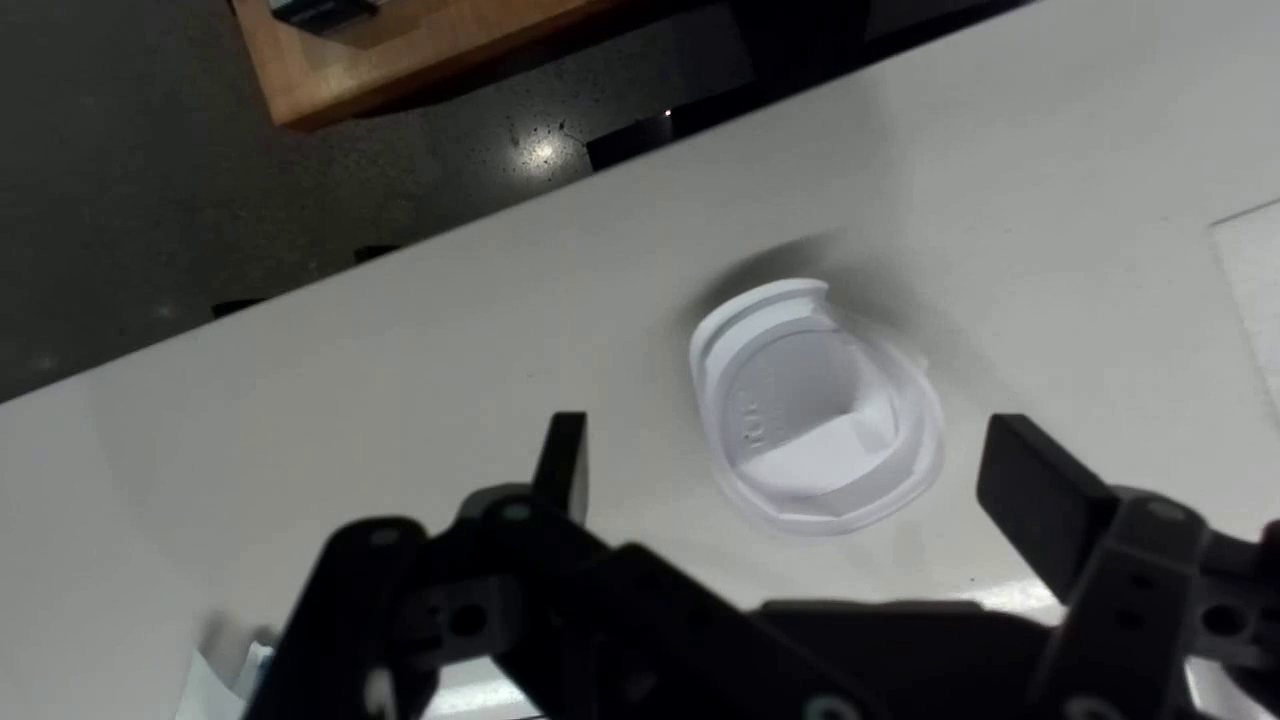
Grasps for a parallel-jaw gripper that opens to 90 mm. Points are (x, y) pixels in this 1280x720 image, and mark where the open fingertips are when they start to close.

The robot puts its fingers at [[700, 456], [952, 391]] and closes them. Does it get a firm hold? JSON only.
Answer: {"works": true}

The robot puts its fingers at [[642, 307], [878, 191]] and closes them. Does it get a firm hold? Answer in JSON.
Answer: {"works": false, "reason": "misses"}

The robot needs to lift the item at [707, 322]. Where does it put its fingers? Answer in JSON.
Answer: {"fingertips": [[693, 436], [940, 348]]}

